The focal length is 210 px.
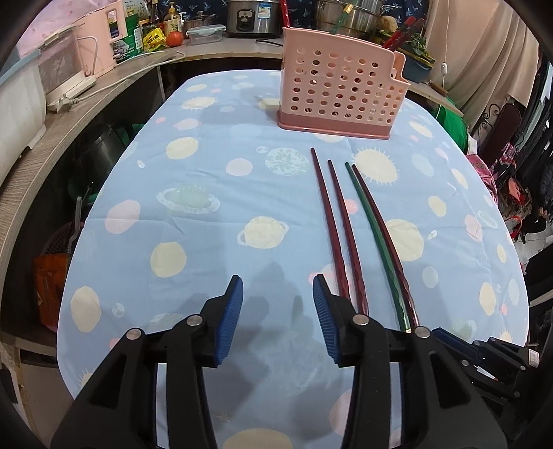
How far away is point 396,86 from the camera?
0.214 meters

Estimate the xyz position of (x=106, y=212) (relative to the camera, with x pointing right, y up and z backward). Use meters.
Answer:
(-0.195, 0.013, -0.186)

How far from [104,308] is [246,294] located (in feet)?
0.444

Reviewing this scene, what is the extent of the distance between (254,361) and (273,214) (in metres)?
0.129

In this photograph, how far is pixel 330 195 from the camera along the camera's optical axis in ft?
0.717

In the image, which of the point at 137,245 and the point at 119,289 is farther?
the point at 137,245

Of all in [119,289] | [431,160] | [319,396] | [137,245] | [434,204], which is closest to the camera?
[319,396]

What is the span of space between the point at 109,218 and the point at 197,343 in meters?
0.200

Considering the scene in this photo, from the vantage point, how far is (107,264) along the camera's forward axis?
155 mm

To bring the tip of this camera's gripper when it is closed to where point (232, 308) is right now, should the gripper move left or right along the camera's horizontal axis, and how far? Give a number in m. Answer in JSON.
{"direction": "left", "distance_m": 0.021}

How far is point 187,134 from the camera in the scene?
26.4 centimetres

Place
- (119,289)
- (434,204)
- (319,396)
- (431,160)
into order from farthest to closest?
1. (431,160)
2. (434,204)
3. (119,289)
4. (319,396)

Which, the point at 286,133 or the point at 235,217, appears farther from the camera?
the point at 286,133

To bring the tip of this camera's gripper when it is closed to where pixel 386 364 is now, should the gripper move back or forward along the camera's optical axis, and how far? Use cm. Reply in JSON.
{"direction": "back", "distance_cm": 7.9}

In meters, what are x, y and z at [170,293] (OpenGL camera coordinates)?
(-0.087, -0.056, -0.151)

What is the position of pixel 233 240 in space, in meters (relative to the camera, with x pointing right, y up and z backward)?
(-0.038, -0.014, -0.182)

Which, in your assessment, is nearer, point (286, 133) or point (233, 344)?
point (233, 344)

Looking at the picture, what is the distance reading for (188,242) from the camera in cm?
17.7

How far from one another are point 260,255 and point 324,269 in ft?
0.181

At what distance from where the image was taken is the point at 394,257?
0.180 m

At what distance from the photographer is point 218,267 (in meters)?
0.167

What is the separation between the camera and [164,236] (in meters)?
0.178

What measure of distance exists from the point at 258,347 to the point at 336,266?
9.3cm

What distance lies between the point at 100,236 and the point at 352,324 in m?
0.241

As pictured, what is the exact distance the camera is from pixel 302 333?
5.67 inches

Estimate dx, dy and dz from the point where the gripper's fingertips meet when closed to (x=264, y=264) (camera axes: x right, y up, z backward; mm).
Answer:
(-10, 1, -42)

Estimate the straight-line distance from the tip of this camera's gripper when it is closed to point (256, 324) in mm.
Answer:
45
